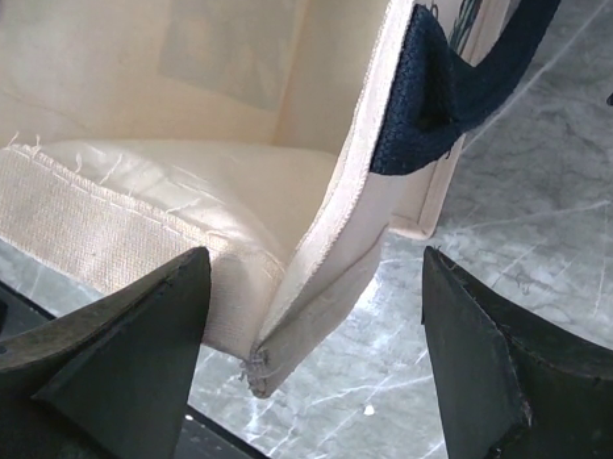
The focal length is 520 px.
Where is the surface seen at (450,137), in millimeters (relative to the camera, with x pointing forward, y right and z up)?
(124, 35, 22)

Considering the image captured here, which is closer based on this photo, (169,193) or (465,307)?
(465,307)

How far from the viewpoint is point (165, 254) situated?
0.498 ft

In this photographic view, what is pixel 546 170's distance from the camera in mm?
312

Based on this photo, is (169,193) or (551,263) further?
(551,263)

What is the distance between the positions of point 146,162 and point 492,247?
0.23m

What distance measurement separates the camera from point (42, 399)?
2.67 inches

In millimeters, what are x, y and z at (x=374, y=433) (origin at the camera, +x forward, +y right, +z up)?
(366, 47, -141)

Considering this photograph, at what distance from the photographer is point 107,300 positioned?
10.4 cm

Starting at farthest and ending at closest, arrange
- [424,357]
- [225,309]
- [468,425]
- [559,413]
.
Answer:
[424,357]
[225,309]
[468,425]
[559,413]

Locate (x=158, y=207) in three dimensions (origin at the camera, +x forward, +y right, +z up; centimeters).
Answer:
(16.4, -4.6, 0.7)

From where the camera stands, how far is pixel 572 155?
12.04 inches

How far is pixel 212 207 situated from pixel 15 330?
0.41 m

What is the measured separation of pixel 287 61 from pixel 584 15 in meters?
0.19

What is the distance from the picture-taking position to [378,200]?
132 millimetres

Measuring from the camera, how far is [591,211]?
11.97 inches

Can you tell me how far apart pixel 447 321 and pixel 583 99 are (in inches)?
9.93

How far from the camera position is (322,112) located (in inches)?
14.24

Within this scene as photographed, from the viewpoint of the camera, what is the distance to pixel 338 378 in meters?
0.37

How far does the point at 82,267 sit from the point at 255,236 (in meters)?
0.05

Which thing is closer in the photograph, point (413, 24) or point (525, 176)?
point (413, 24)

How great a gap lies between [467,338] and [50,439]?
0.228 ft

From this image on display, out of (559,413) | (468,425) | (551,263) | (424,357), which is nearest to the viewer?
(559,413)
